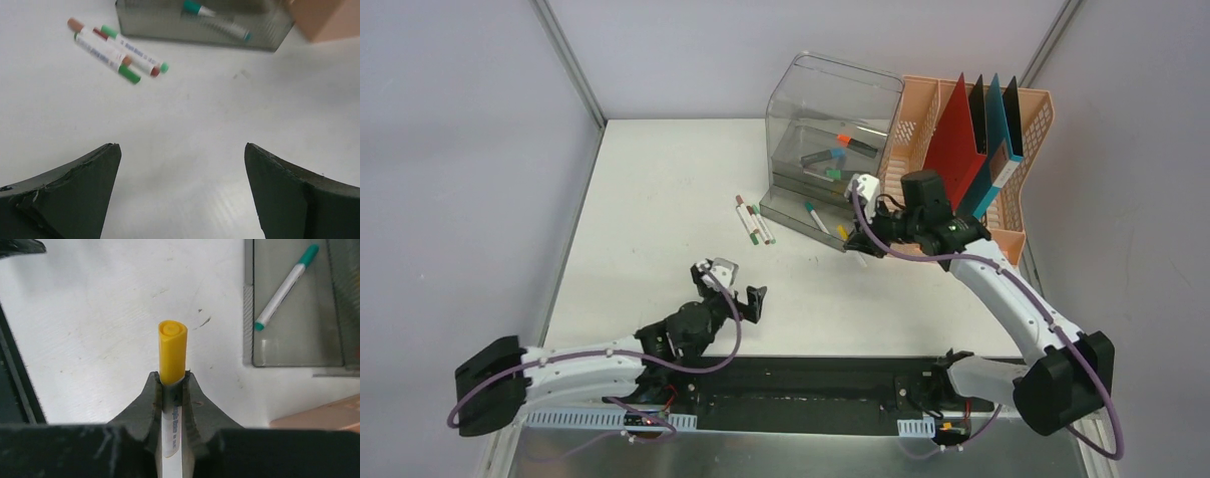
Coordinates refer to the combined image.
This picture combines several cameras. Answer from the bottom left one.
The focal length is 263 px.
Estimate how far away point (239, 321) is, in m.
0.324
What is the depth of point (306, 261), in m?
0.306
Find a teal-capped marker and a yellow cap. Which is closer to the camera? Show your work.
Teal-capped marker: at (285, 286), depth ≈ 30.5 cm
Yellow cap: at (172, 343), depth ≈ 10.8 cm
Depths: 10.8 < 30.5
Closer to the camera: yellow cap
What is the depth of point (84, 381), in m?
0.328
